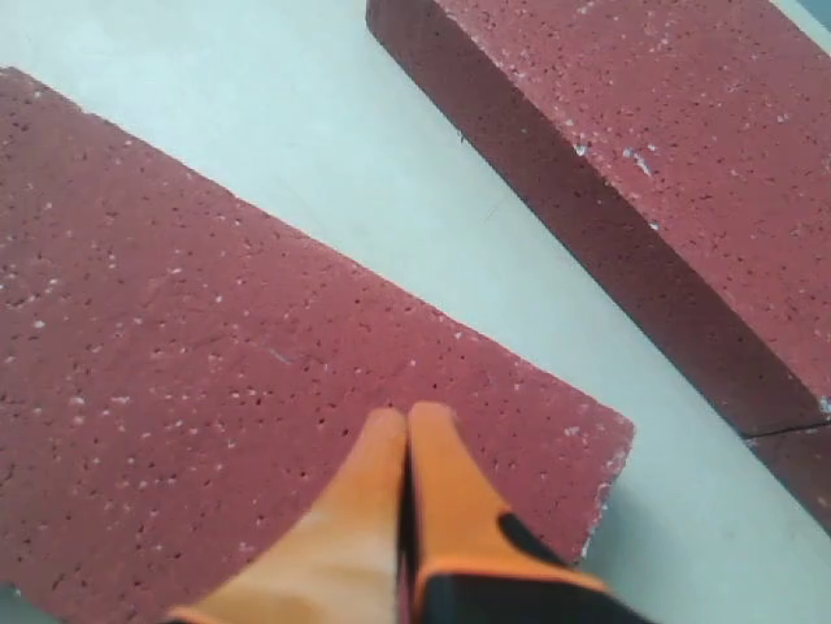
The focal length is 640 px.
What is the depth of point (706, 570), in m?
0.232
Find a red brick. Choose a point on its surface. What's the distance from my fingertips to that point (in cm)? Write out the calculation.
Where the fingertips would meet: at (410, 454), depth ≈ 12.0 cm
Red brick: at (658, 129), depth ≈ 23.1 cm
Ahead = object depth - fingertip depth = 23.1 - 12.0 = 11.1 cm
Right of the fingertips ≈ 8.9 cm
Down from the fingertips ≈ -8.8 cm
Total distance = √(ahead² + right² + down²) = √(11.1² + 8.9² + (-8.8)²) = 16.7 cm
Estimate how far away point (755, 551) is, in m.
0.236
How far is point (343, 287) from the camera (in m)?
0.193
